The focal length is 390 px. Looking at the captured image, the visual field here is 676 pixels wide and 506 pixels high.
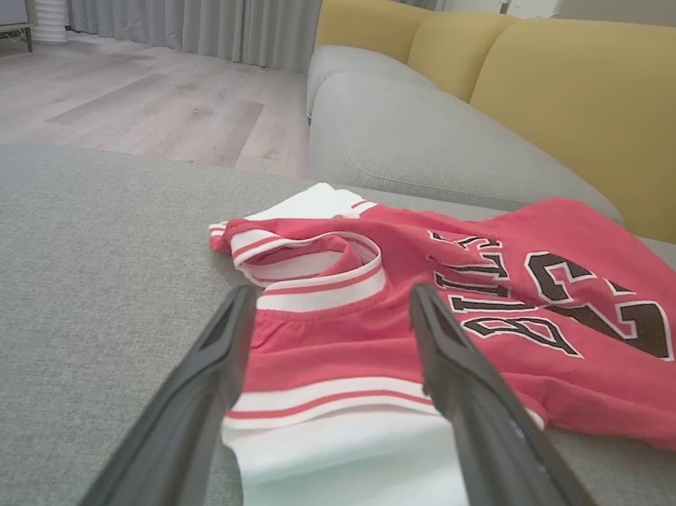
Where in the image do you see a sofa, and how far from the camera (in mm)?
[615, 106], 842 mm

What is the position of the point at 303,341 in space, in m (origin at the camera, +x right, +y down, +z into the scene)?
(-0.019, 0.048, 0.206)

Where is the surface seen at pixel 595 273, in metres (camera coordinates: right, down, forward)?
(0.209, 0.017, 0.312)

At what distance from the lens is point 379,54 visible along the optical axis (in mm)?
2368

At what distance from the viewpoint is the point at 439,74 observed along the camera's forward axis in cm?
193.7

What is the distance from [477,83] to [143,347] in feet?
5.54

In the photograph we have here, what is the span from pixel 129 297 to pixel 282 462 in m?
0.13

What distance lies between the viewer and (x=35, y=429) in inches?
6.02

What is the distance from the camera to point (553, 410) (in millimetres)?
200

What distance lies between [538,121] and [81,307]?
121.6 centimetres

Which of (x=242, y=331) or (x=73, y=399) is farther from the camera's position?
(x=73, y=399)

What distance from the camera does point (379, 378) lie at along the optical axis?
0.19 meters

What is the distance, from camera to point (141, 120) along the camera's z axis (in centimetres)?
162.1

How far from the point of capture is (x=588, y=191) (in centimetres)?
75.2

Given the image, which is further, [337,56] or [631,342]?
[337,56]

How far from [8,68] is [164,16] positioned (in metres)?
1.66

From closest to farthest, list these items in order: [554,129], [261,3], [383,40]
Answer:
[554,129] → [383,40] → [261,3]

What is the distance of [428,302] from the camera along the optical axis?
0.316 ft
